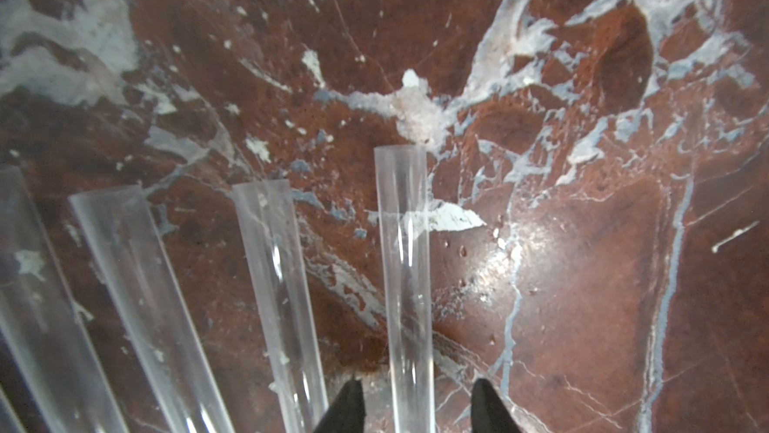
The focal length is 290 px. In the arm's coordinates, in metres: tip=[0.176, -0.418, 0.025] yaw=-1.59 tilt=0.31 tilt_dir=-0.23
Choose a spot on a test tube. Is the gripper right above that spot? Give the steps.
Test tube: pixel (398, 161)
Where the gripper would land: (414, 369)
Offset right in the picture ≈ -0.005 m
Offset up in the picture ≈ 0.071 m
Picture right, in the arm's axes = (cos(yaw), sin(yaw)) = (cos(-1.59), sin(-1.59)) = (-0.019, -1.000)
Picture up, in the arm's axes = (-sin(yaw), cos(yaw)) = (1.000, -0.019)
Move = offset right · picture right + offset up · picture up = -0.005 · (-0.019, -1.000) + 0.071 · (1.000, -0.019) = (0.071, 0.004) m
New position = tip + move = (0.176, -0.418) + (0.071, 0.004) = (0.247, -0.414) m
Distance to move = √(0.071² + 0.004²) = 0.071 m
Lined up (within 0.02 m)? 0.071 ≥ 0.02, so no
